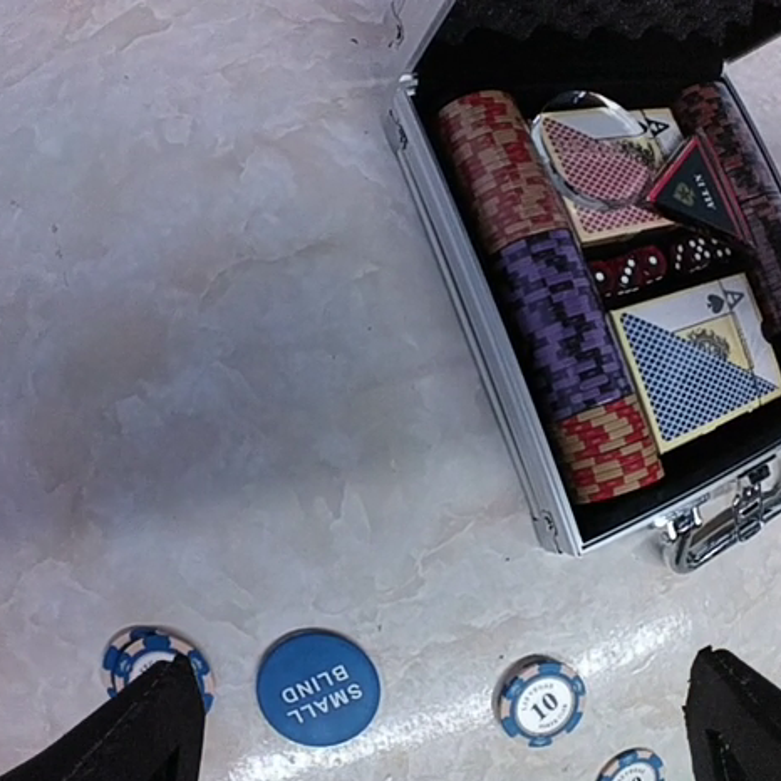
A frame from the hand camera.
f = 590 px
Input: State the distance between the gripper fingertips and the chrome handle.
Output: ~223 millimeters
Input: left or right for the blue round button
Output: Left
Input: How far is the blue round button beyond where the jaws currently end, along the gripper axis?
Output: ~80 millimeters
